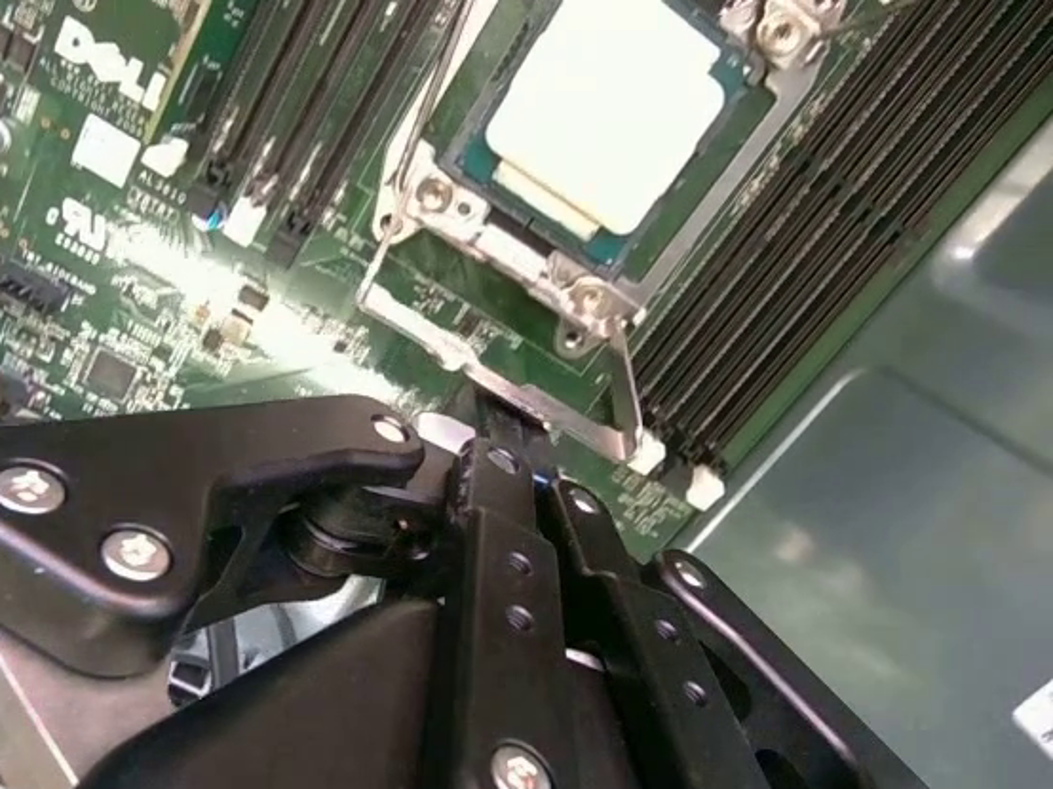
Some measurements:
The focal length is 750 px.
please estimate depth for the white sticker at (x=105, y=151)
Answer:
~18.0 centimeters
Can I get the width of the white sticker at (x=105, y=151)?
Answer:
~1.3 centimeters
